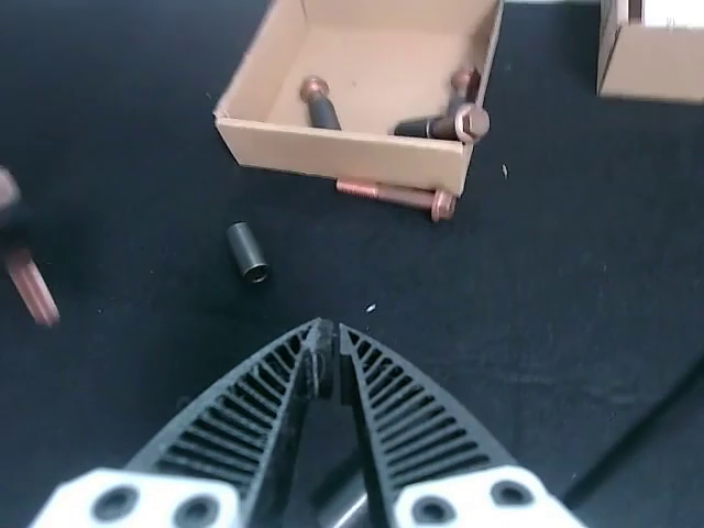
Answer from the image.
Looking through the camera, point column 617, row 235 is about 26.9 centimetres away.
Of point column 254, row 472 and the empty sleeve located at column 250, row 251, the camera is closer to point column 254, row 472.
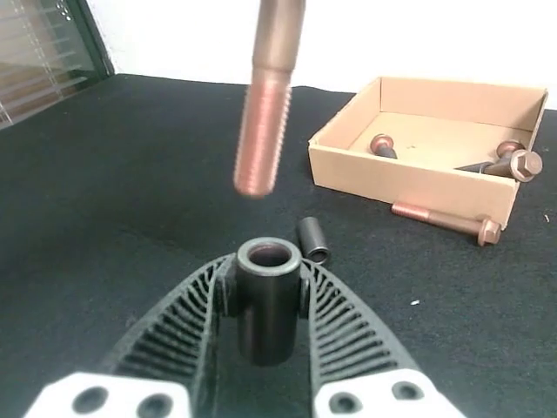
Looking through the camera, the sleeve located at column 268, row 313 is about 11.8 centimetres away.
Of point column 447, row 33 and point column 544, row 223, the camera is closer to point column 544, row 223.
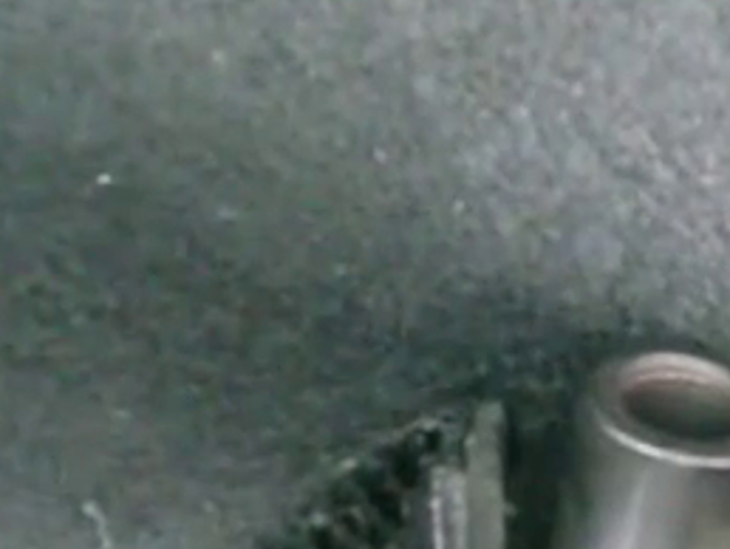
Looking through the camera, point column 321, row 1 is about 12.0 centimetres away.
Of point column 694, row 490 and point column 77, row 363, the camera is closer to point column 694, row 490.
